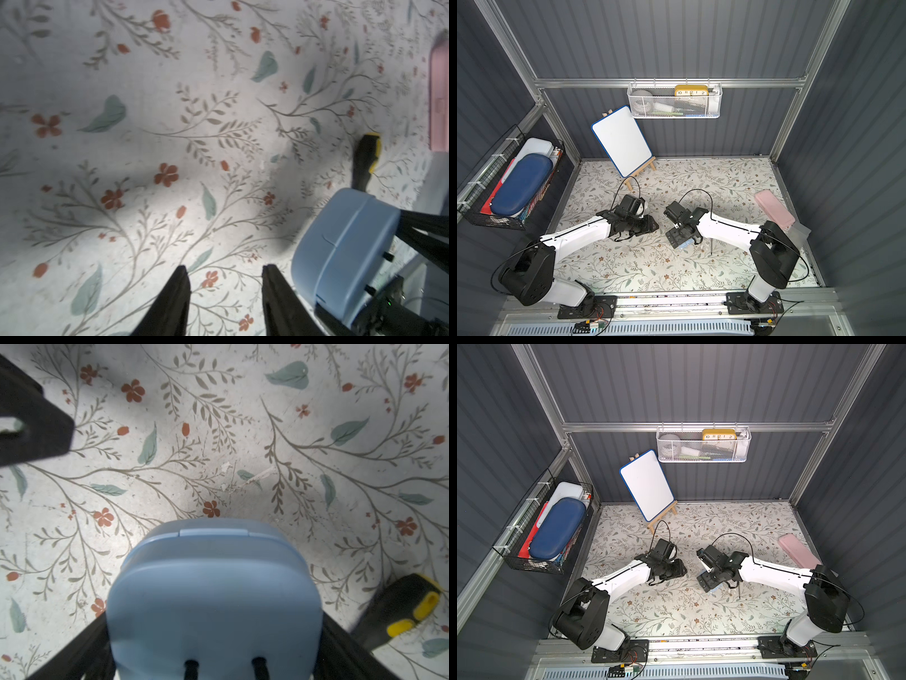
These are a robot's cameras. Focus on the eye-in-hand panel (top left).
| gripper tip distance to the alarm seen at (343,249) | 3.3 inches |
